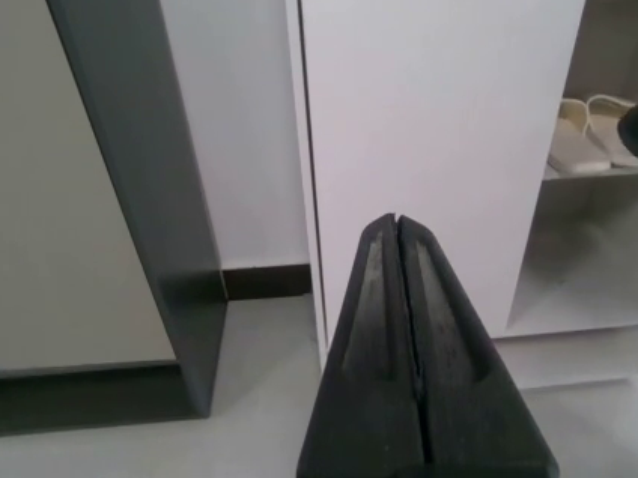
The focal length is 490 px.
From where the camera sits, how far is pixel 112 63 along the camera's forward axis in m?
0.426

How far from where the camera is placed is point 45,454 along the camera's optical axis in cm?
63.1

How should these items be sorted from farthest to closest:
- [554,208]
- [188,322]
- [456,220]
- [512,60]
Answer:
[554,208], [188,322], [456,220], [512,60]

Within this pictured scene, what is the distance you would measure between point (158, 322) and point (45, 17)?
29.8 centimetres

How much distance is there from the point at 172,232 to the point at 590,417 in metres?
0.572

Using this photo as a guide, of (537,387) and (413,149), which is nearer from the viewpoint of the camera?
(413,149)

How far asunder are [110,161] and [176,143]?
187mm

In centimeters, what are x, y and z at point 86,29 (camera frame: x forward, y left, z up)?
(38.3, 17.1, 15.5)

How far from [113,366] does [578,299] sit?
0.568 metres

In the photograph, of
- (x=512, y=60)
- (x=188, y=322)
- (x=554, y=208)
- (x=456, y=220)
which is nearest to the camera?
(x=512, y=60)

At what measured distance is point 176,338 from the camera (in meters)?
0.551

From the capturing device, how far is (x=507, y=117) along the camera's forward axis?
411mm

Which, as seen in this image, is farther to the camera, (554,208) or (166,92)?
(554,208)

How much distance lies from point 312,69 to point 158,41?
25.3 cm

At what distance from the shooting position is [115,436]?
2.106ft

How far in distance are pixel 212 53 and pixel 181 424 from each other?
468mm

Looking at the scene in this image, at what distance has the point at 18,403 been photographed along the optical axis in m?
0.669

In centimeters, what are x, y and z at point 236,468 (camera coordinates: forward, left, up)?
(60.0, 9.9, -27.9)

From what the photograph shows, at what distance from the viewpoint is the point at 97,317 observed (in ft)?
1.717

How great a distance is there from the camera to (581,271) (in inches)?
25.48

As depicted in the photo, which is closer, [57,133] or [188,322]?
[57,133]

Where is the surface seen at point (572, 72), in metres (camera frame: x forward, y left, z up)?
(0.632, -0.332, 0.218)

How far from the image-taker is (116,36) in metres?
0.437
